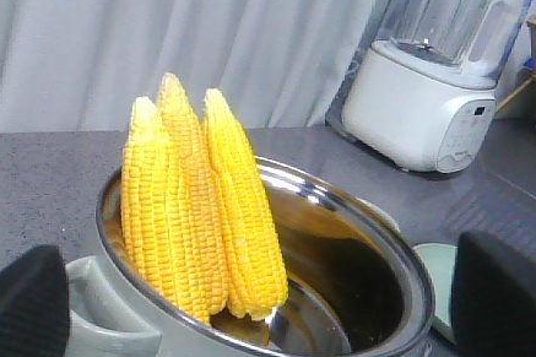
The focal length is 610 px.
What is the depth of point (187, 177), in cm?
42.4
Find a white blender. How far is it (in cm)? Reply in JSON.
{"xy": [421, 102], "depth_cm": 93.1}
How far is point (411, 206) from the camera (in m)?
0.913
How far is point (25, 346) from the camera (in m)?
0.100
